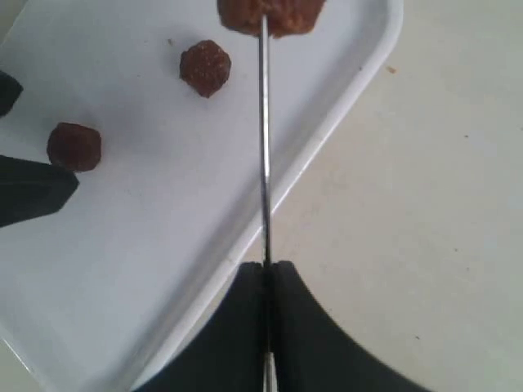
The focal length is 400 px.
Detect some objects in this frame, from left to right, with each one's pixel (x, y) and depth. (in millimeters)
- brown meatball: [73, 147]; 202 mm
- white tray: [98, 293]; 210 mm
- brown meatball: [205, 66]; 185 mm

